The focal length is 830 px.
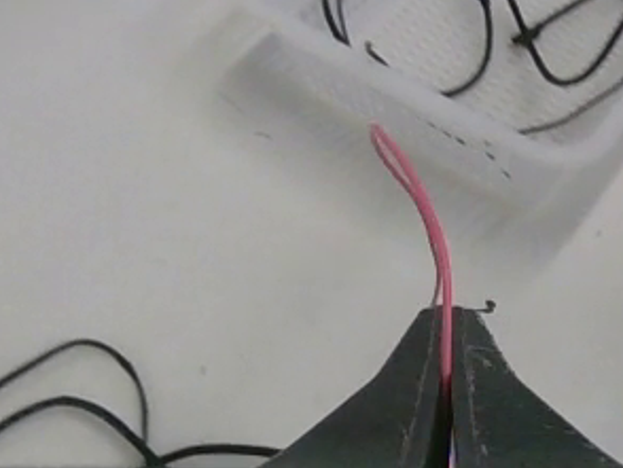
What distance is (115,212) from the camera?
1.877 feet

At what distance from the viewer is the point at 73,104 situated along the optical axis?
0.63 metres

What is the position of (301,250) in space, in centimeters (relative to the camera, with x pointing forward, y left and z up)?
(54.7, 0.9, -1.2)

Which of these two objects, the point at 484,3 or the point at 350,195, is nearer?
the point at 350,195

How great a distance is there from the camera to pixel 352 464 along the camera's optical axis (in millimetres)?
80

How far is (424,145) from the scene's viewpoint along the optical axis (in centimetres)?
56.8

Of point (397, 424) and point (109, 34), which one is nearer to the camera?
point (397, 424)

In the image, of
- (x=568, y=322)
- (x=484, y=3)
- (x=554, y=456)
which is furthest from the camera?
(x=484, y=3)

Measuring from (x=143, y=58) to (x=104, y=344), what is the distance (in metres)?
0.24

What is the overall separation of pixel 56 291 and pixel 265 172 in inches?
6.00

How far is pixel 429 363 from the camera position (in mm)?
112

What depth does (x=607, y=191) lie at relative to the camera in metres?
0.56

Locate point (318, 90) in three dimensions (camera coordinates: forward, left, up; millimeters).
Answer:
(595, -2, 101)

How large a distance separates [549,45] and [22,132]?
0.39m

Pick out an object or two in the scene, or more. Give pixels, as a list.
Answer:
- red cable (437, 250)

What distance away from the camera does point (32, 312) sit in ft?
1.75

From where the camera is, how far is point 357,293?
0.53 meters

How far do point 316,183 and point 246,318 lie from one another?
11.2cm
